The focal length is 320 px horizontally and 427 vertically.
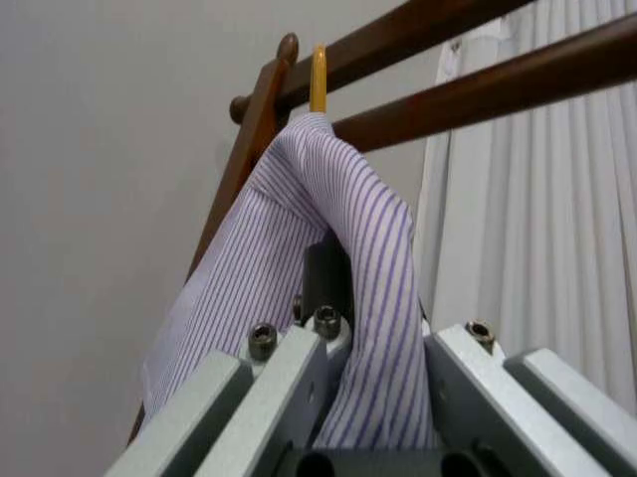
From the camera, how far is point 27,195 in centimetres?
30.9

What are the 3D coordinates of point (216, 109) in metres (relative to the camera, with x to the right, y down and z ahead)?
(-0.135, -0.130, 0.440)

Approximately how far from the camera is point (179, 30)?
1.352 ft

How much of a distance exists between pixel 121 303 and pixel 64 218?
0.276 feet

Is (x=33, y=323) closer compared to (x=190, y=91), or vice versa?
(x=33, y=323)

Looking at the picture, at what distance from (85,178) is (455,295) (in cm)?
58.8

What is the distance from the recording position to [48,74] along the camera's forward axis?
325 millimetres

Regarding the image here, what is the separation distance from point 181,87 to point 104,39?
3.39 inches

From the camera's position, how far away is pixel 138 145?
1.230 feet

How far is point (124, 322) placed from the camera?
0.350 metres

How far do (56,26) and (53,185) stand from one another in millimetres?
123

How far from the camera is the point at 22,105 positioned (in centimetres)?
31.1

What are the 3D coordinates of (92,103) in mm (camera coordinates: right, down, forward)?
(-241, -108, 348)

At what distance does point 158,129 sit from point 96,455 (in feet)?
0.884

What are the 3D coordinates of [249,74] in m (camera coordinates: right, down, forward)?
(-0.098, -0.179, 0.475)

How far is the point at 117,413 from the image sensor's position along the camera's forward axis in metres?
0.334

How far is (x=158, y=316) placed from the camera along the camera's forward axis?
1.224 ft

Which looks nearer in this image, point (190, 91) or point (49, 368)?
point (49, 368)

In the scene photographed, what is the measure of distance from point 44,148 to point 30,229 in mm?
61

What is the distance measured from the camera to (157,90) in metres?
0.392
